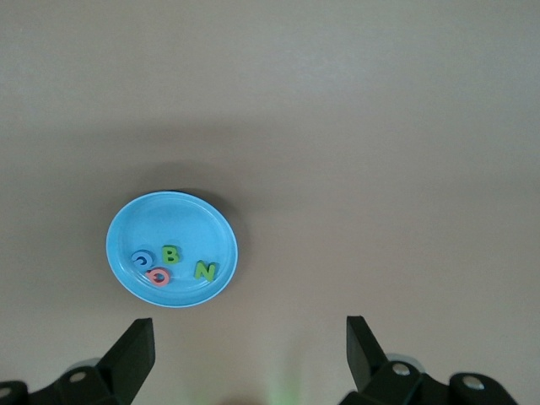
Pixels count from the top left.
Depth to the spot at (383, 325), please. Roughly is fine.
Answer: approx. 59 cm
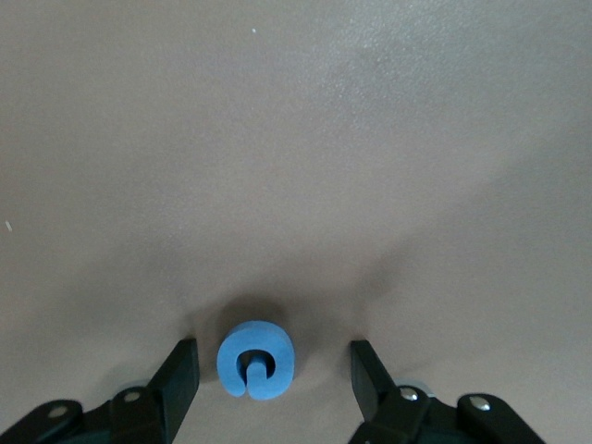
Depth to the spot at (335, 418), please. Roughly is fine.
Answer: approx. 15 cm
